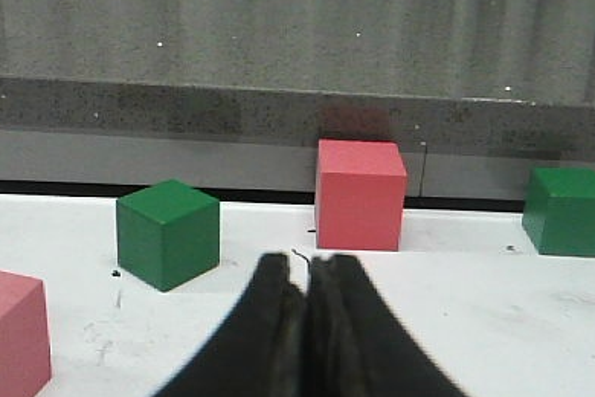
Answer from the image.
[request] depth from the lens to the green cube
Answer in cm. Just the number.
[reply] 45.7
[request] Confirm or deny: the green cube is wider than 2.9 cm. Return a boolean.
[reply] True
